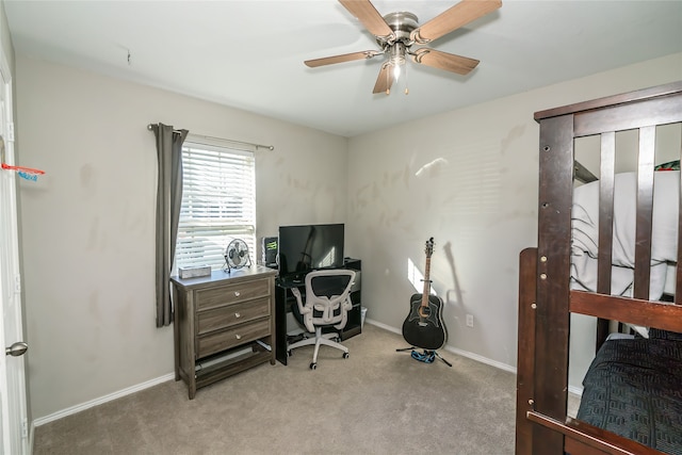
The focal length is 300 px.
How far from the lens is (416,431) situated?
1972mm

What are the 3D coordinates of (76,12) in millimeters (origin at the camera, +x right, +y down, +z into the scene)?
(-1378, -1120, 1562)

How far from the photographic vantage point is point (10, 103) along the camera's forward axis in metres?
1.62

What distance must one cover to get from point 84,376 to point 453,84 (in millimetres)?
3587

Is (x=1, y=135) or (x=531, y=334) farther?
(x=1, y=135)

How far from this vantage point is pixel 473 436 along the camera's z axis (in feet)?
6.31

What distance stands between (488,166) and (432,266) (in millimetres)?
1146

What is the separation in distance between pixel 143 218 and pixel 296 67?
1712mm

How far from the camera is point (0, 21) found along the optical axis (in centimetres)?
140

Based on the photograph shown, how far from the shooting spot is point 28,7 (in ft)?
4.99

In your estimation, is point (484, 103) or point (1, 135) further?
point (484, 103)

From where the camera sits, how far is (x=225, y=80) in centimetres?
235

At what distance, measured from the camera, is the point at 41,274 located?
6.70ft

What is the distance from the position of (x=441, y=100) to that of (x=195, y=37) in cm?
204

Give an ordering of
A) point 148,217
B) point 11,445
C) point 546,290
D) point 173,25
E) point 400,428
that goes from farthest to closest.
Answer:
1. point 148,217
2. point 400,428
3. point 173,25
4. point 11,445
5. point 546,290

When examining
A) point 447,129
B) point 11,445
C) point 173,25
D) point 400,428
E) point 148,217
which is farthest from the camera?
point 447,129

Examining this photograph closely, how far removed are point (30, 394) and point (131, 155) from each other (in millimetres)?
1775

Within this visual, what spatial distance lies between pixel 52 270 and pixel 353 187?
3045 mm

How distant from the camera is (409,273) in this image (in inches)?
136

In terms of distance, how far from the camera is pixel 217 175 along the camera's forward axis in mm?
2904

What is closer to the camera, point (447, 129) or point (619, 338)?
point (619, 338)

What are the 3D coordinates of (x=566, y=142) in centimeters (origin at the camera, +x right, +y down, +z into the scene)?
(71, -27, 94)

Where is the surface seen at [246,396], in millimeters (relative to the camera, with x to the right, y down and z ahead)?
(-734, 1319, 2336)
